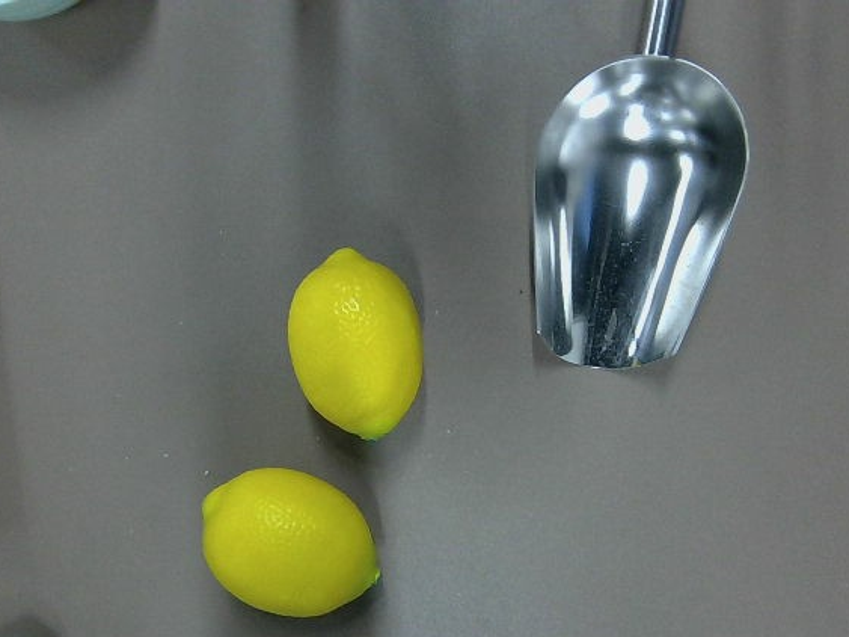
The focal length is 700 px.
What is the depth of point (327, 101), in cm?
37.7
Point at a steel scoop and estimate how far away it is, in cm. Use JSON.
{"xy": [640, 227], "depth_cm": 33.7}
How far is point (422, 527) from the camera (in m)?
0.38
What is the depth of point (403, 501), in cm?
37.6
